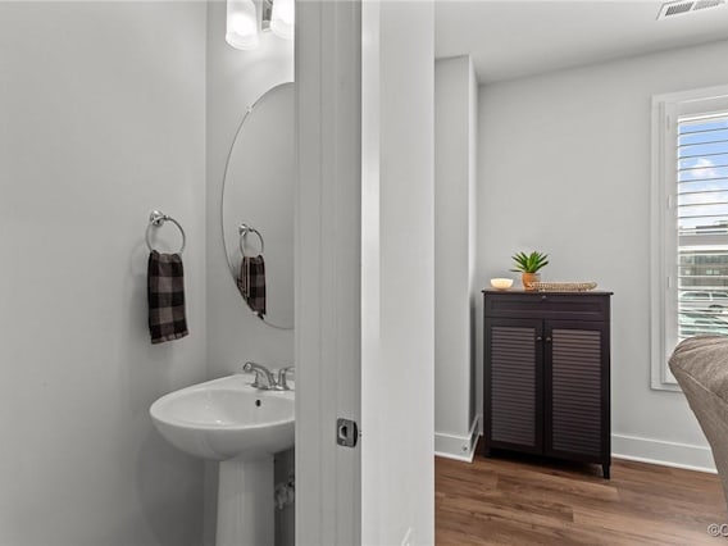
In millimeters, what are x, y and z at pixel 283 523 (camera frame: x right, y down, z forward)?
(-284, 893, 1564)

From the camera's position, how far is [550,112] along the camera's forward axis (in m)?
2.99

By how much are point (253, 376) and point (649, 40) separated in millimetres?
2909

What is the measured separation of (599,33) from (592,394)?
209cm

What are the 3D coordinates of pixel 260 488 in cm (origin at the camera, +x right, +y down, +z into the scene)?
(-33, 70, 143)

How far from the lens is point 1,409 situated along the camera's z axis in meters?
1.16

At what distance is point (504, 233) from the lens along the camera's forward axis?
10.2ft

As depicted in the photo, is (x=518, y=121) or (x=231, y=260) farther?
(x=518, y=121)

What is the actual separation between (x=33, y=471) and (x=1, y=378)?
0.28 m

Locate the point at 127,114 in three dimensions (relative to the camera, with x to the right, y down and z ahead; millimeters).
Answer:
(-779, -523, 1466)

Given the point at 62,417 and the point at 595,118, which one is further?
the point at 595,118

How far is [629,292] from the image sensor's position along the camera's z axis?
277 cm

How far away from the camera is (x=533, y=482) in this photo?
2.42m

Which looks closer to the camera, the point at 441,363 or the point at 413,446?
the point at 413,446

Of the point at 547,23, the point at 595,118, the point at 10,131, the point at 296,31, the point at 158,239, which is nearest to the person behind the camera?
the point at 296,31

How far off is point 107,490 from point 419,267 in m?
1.22

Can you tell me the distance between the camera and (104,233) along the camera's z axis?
1.41 meters

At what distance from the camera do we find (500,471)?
257 cm

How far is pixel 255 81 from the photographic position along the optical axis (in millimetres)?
1666

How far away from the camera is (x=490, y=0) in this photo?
2.20 meters

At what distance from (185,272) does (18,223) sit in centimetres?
55

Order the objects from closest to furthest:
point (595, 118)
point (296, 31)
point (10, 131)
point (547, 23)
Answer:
point (296, 31)
point (10, 131)
point (547, 23)
point (595, 118)

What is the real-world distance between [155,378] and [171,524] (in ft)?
1.82
